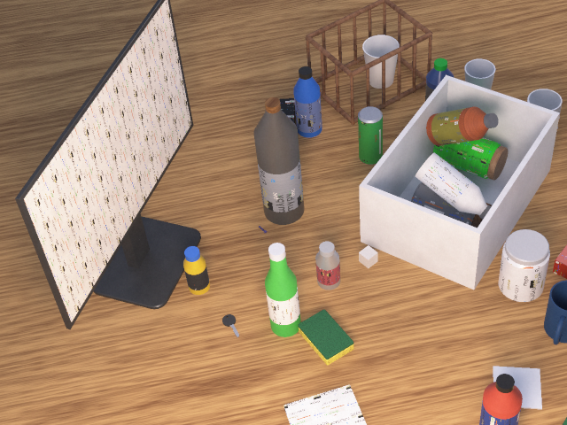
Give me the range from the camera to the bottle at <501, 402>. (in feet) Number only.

5.5

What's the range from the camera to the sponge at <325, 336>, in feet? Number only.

6.3

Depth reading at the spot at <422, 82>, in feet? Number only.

7.9

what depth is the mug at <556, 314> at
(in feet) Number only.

6.1

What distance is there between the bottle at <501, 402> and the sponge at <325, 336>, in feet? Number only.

1.3

